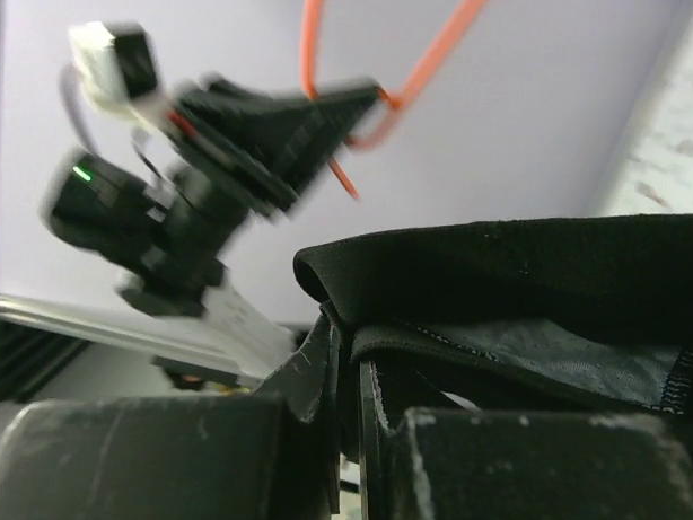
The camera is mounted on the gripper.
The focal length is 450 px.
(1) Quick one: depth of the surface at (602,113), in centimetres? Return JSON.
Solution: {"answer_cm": 66.5}
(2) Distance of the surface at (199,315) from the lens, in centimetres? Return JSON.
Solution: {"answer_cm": 40.1}
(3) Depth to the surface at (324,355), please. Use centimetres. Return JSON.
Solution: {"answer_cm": 10.3}
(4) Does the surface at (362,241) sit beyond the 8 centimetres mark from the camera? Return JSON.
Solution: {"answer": true}
